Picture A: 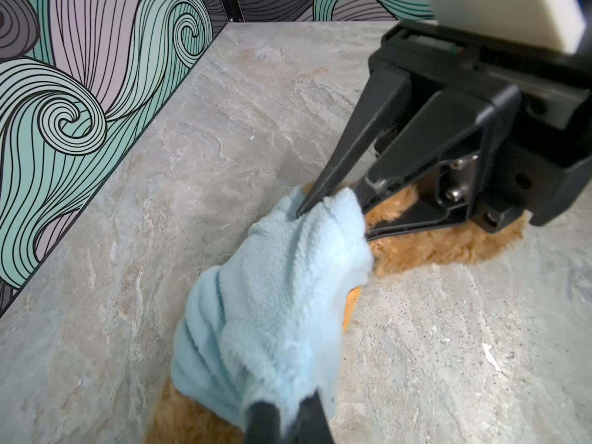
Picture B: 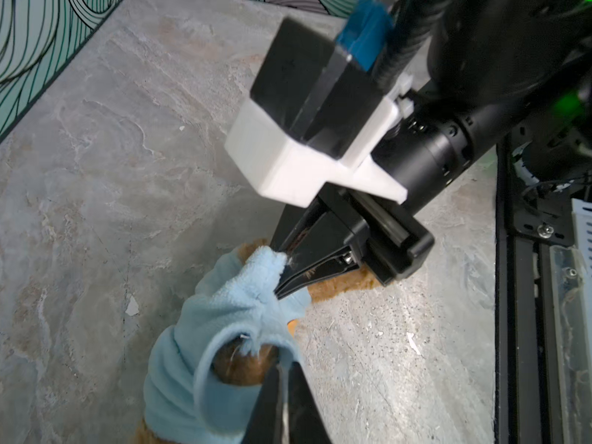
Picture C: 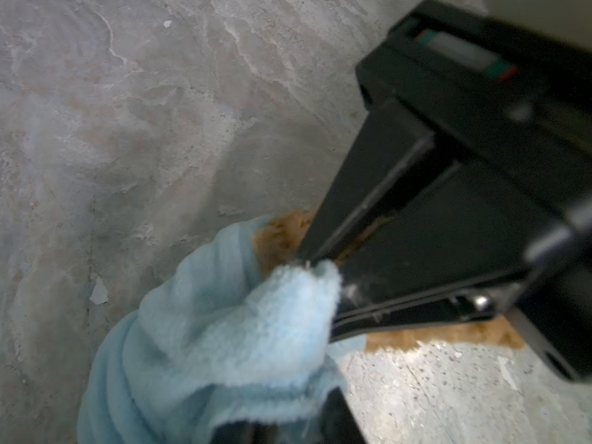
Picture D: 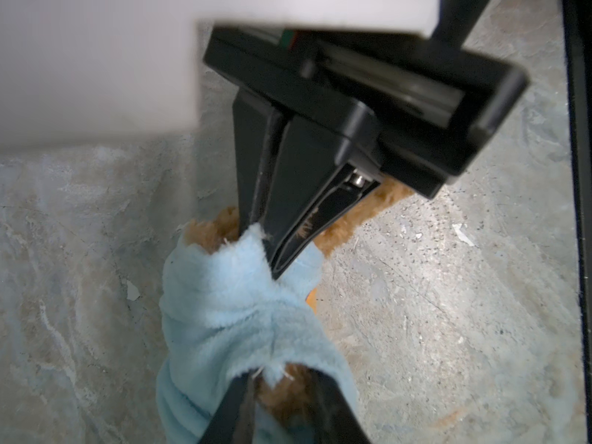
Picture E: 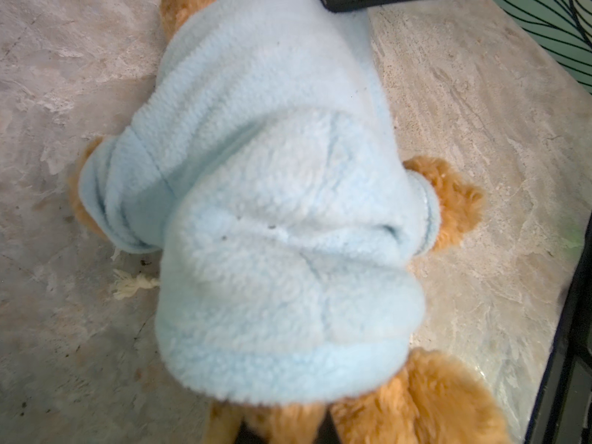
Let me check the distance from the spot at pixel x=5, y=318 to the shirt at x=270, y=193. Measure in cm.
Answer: 16.5
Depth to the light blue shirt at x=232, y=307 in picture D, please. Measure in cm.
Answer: 9.2
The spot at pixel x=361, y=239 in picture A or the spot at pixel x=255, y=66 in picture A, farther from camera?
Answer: spot at pixel x=255, y=66 in picture A
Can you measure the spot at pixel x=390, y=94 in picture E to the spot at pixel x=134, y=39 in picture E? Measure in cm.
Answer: 22.6
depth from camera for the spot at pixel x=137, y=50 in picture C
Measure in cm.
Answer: 23.9
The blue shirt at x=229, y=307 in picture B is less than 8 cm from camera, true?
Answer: no
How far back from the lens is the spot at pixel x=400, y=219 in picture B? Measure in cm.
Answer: 13.0
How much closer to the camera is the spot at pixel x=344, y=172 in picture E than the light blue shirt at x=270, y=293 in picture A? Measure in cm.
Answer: 2.4
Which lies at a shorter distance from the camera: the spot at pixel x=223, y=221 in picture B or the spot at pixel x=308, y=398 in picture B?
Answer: spot at pixel x=308, y=398 in picture B
